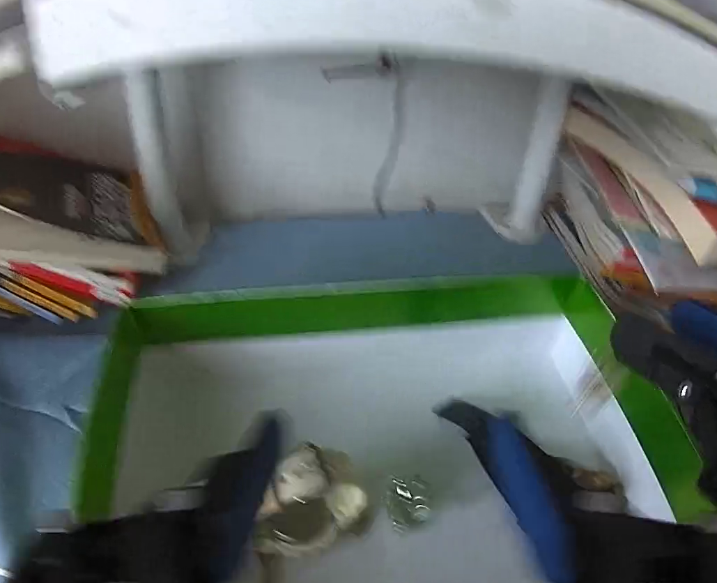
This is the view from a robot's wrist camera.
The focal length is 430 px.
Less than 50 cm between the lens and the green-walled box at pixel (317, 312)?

Yes

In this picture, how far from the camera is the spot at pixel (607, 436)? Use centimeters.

21.2 cm

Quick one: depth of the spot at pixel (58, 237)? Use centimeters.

25.5 cm

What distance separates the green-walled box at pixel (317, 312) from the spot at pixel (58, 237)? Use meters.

0.206 m

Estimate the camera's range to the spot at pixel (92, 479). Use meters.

0.144 m

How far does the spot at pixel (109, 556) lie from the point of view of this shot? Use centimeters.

6.4 cm

